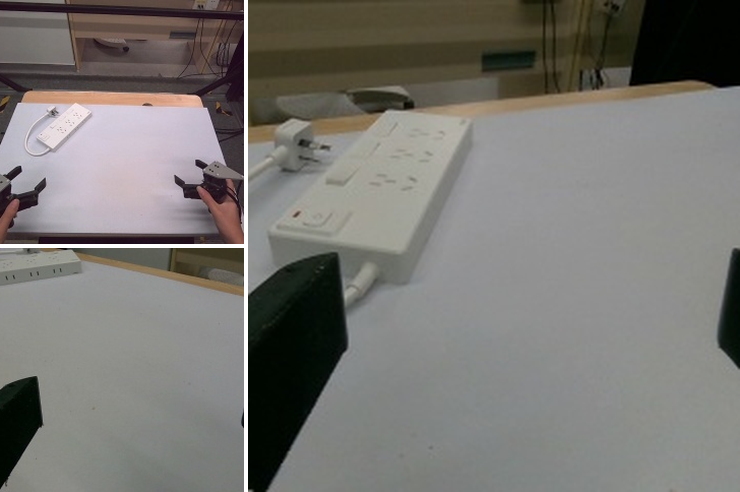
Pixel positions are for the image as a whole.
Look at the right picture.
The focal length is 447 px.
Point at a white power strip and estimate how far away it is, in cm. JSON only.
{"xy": [375, 195], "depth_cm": 30.4}
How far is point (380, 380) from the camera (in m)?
0.216
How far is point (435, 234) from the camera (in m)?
0.315
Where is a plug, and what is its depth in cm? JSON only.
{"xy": [296, 144], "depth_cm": 36.2}
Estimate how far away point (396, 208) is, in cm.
29.3
